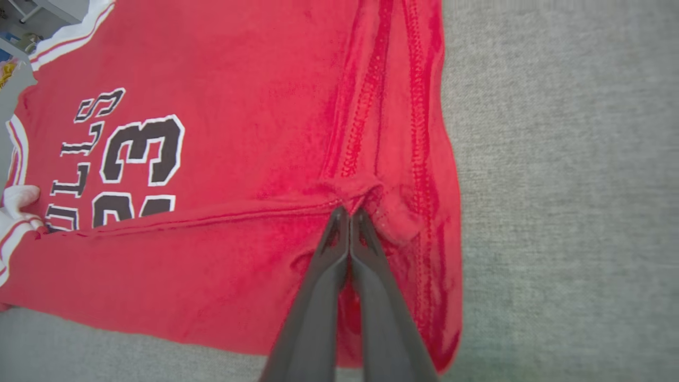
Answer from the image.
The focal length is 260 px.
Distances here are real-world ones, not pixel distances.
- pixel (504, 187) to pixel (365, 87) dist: 71 mm.
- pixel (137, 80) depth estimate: 186 mm.
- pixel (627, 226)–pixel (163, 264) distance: 205 mm.
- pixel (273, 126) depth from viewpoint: 132 mm.
